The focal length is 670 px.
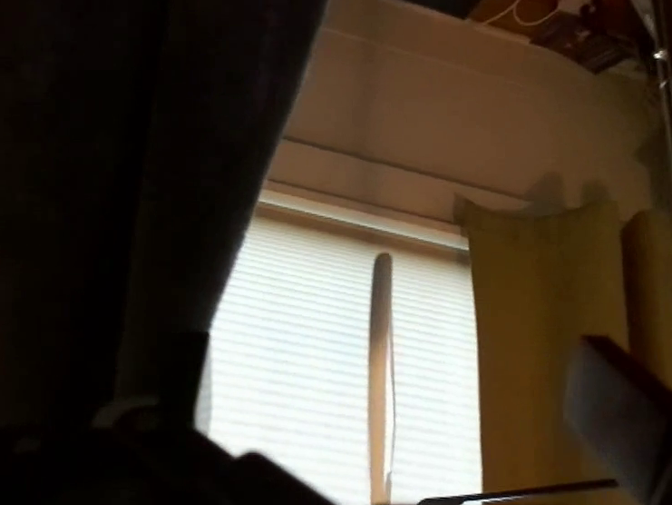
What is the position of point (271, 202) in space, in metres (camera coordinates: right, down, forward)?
(-0.131, -0.101, 1.339)

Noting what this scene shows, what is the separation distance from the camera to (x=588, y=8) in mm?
1789

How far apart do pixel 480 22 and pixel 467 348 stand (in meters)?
0.969

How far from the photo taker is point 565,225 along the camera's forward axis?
1.445 metres

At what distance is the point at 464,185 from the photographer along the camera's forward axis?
1584 mm

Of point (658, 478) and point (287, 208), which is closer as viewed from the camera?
point (658, 478)

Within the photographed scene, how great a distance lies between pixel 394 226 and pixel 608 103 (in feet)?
2.836

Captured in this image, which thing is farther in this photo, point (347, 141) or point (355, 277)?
point (347, 141)

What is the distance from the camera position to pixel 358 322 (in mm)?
1295

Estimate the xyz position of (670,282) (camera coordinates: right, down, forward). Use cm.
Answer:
(65.0, 6.2, 138.5)

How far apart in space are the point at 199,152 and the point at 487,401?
122.0 centimetres

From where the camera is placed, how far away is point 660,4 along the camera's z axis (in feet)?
2.049

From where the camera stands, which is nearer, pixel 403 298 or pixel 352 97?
pixel 403 298

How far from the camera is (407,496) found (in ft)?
3.878

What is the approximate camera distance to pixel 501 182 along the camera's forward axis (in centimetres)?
163.6

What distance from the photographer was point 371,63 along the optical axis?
1.656m

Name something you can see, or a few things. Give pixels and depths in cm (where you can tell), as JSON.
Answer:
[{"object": "edge-on hanger", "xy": [382, 363]}, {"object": "bright blind", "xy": [295, 343], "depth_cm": 122.9}]

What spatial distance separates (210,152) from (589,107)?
190.2 centimetres
